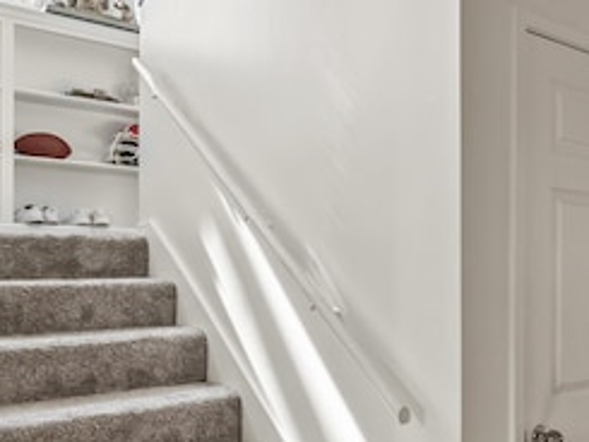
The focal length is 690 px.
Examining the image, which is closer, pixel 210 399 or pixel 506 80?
pixel 506 80

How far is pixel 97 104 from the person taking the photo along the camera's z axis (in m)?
4.70

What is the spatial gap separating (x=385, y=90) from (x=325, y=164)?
36 centimetres

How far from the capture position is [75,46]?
4.84 metres

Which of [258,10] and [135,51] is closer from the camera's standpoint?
[258,10]

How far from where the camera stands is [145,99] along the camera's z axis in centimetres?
347

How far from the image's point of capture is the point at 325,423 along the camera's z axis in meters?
2.10

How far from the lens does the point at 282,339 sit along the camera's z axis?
2320 millimetres

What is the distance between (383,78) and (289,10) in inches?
24.0

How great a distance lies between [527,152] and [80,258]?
197cm

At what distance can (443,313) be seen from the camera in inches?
67.2

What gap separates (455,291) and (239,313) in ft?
3.62

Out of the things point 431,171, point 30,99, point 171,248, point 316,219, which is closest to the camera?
point 431,171

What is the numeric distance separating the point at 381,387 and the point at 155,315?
1.42 metres

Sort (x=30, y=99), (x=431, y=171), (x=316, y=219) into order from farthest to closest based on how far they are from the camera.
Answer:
1. (x=30, y=99)
2. (x=316, y=219)
3. (x=431, y=171)

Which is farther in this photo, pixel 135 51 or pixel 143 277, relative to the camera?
pixel 135 51

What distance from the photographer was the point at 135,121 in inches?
197

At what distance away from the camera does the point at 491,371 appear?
1.72 metres

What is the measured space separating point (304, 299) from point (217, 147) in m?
0.87

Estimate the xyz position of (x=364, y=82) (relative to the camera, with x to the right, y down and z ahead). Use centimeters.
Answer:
(22, -40, 206)

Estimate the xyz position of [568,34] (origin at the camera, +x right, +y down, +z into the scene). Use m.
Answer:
(0.81, -0.56, 1.96)

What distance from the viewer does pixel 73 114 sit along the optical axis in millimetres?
4830

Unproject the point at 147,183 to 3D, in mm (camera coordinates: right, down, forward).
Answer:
(-616, -156, 3419)
